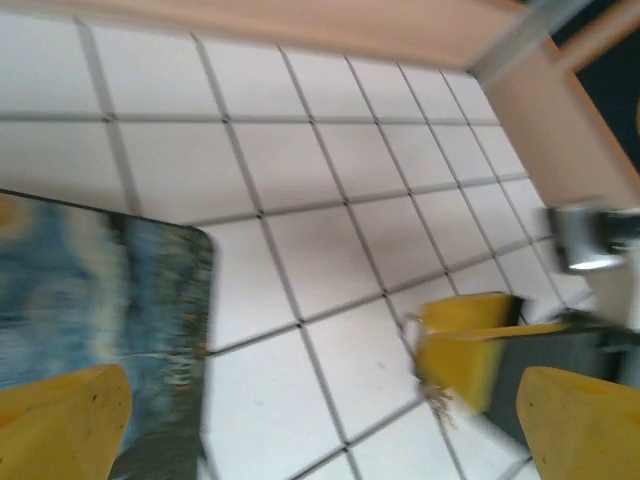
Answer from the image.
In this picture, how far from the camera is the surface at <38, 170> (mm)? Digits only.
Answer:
270
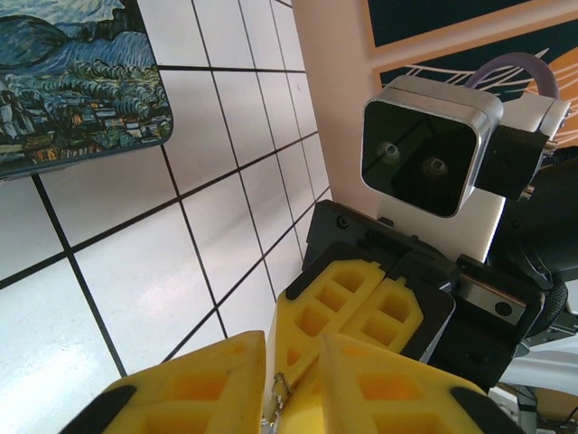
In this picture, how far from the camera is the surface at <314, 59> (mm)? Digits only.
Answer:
626
